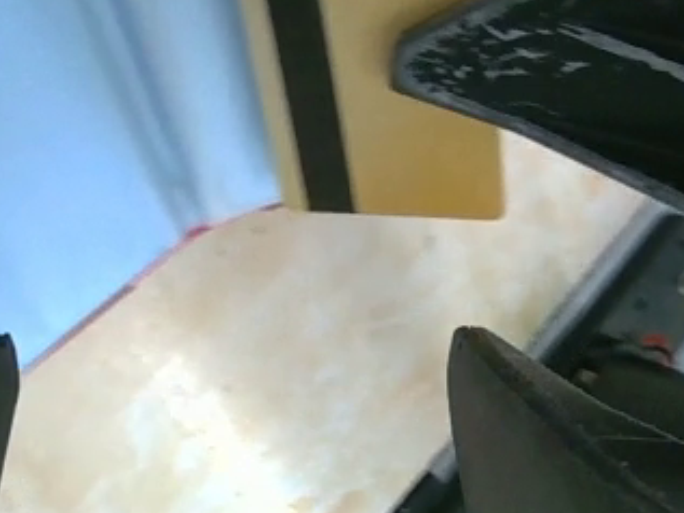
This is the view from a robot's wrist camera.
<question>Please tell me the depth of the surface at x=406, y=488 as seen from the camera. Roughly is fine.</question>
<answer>approx. 36 centimetres</answer>
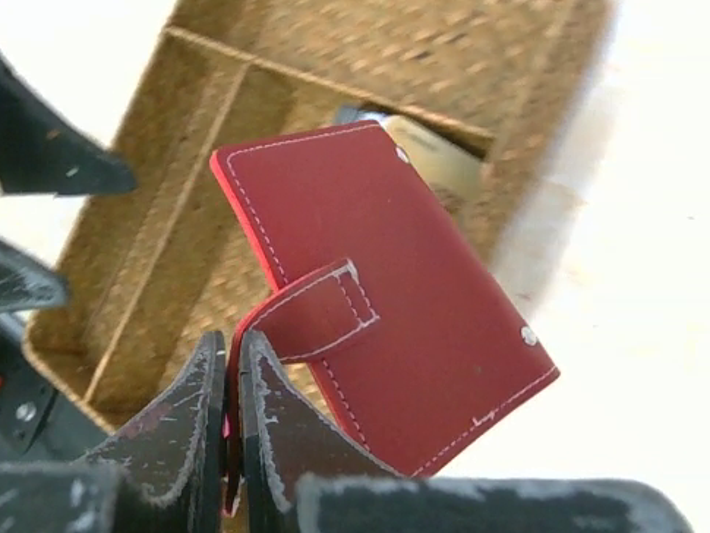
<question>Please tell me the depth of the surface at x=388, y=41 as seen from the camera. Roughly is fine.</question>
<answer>approx. 42 centimetres</answer>
